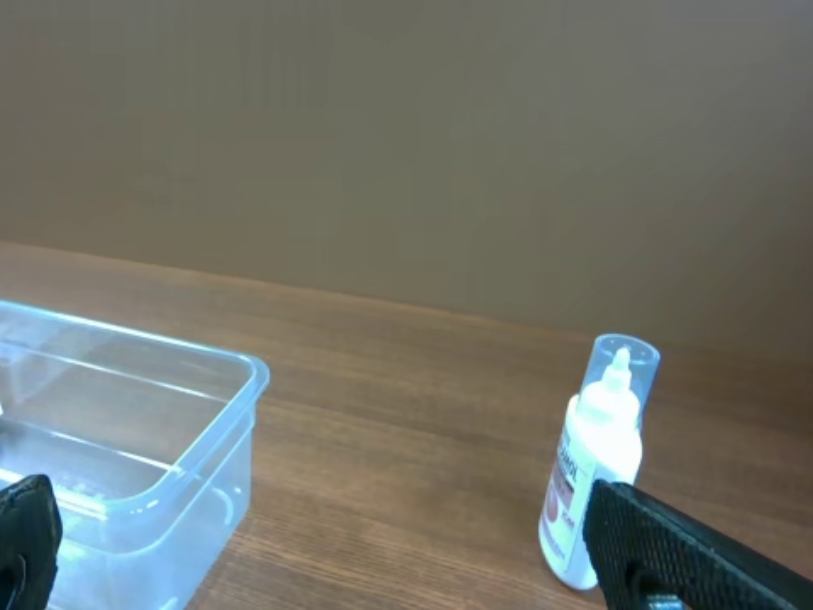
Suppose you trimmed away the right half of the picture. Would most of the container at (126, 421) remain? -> yes
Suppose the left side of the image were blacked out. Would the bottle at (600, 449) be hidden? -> no
